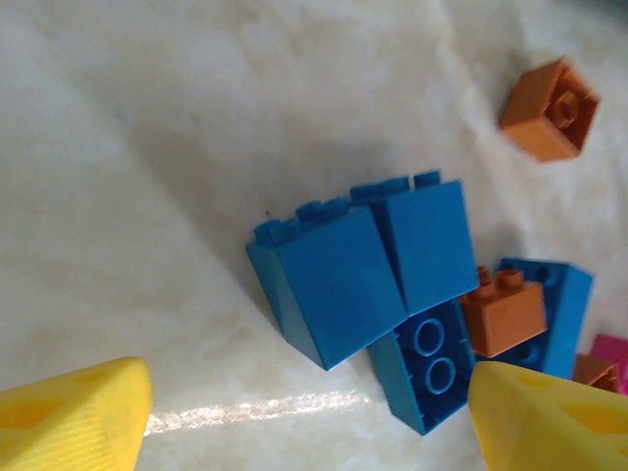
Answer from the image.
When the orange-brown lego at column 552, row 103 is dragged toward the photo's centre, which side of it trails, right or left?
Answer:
right
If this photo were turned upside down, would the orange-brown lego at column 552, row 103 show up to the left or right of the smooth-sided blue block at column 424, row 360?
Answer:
left
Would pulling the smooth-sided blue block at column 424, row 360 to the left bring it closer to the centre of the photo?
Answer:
yes
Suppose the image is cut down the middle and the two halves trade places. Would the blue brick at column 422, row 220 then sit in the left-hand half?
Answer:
yes
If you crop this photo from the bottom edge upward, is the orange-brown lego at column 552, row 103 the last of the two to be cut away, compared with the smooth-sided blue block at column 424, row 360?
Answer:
yes
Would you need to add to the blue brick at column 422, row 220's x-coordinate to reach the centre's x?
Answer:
no
